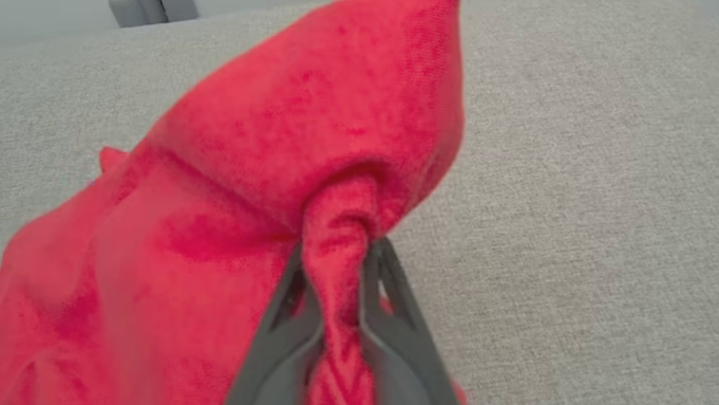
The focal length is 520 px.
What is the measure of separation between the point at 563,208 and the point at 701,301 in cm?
6.8

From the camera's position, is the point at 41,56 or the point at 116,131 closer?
the point at 116,131

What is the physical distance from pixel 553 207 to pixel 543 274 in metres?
0.039

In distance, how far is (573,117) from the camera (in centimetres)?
29.3

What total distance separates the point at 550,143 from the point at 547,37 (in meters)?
0.102

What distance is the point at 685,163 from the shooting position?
10.70 inches

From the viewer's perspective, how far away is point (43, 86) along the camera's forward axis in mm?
340

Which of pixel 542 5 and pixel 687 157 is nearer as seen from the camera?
pixel 687 157

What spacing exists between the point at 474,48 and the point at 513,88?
46 mm

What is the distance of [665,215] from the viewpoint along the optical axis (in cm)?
25.1

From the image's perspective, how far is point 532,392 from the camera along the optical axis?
0.654 feet

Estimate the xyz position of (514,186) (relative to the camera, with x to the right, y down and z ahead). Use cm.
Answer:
(7.7, -0.8, 26.3)

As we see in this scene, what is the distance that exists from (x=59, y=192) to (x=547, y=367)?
0.250 meters

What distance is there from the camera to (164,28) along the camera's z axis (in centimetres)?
39.0

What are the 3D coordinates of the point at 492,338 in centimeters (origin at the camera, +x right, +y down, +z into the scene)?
(5.4, 5.5, 21.3)

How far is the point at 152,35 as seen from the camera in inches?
15.02

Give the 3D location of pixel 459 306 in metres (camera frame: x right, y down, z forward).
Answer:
(0.042, 0.044, 0.222)

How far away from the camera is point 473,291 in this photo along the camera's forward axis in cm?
22.6

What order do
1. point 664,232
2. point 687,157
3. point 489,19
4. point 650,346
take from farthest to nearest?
point 489,19, point 687,157, point 664,232, point 650,346

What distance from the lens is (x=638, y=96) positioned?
1.004 feet

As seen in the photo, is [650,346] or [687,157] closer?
[650,346]

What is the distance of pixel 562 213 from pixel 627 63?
0.444 ft

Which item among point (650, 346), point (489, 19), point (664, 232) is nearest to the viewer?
point (650, 346)
